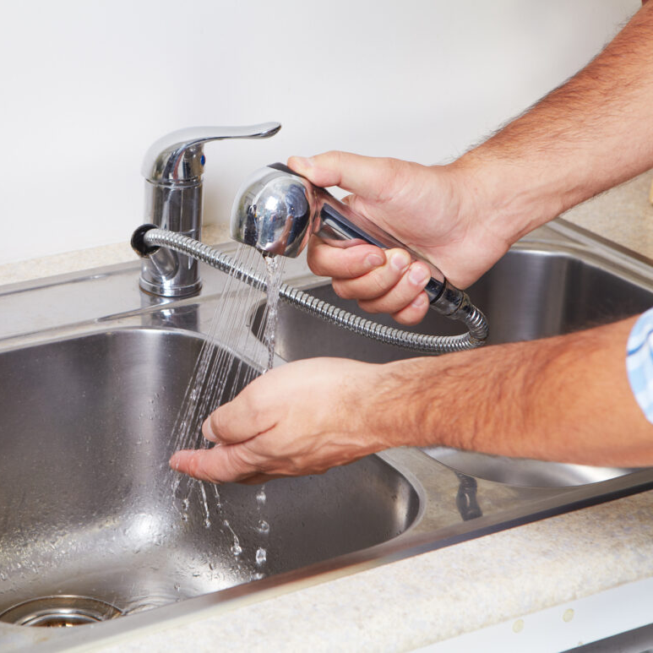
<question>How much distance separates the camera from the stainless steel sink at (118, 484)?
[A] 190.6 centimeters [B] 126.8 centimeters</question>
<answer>B</answer>
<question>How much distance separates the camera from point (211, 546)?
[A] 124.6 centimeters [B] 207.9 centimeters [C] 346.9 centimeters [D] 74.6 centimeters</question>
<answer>A</answer>
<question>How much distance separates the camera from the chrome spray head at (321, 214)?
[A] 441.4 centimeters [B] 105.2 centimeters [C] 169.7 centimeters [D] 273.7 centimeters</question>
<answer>B</answer>
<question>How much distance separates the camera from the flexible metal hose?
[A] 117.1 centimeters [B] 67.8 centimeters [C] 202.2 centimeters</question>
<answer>A</answer>
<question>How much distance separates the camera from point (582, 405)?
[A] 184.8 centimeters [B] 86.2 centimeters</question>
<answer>B</answer>
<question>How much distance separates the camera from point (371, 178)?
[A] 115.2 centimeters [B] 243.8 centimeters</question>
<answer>A</answer>
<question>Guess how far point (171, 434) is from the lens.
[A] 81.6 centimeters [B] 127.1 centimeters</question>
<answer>B</answer>
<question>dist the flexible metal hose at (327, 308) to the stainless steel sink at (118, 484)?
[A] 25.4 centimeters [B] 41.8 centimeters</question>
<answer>A</answer>
